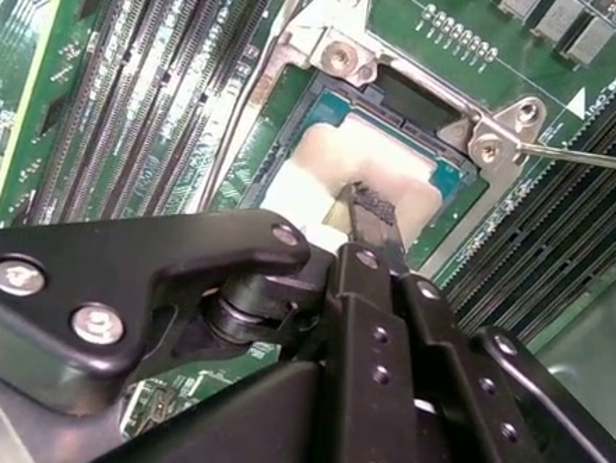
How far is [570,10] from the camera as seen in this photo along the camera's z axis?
0.127 metres

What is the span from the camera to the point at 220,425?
0.068 m

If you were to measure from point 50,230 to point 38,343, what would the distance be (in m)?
0.023

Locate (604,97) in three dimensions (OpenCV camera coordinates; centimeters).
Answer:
(7.7, -3.5, 14.4)

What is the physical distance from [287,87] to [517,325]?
10.8 centimetres

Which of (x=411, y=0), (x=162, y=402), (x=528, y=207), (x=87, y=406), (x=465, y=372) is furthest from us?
(x=162, y=402)

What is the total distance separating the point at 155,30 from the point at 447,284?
11.1 cm

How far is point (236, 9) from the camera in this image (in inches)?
5.27

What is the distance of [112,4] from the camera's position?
0.434 ft

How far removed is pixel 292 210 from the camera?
0.506 ft

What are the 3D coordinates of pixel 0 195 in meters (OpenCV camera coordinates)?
(-0.070, -0.008, 0.128)

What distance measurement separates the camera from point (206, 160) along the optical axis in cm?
15.3

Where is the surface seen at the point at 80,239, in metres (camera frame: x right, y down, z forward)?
(-0.034, 0.001, 0.083)

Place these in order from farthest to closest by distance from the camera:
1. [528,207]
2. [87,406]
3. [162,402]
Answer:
[162,402] > [528,207] > [87,406]

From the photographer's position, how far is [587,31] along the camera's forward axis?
129 millimetres

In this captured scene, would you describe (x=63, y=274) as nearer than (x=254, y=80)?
Yes

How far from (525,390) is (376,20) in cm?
9.1

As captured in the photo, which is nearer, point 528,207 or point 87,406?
point 87,406

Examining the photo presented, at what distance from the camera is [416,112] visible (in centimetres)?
14.5

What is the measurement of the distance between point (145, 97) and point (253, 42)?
0.102 feet

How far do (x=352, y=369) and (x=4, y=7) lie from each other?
0.122m

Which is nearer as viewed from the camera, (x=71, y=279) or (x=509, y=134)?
(x=71, y=279)

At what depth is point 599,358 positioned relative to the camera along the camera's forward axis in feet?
0.556
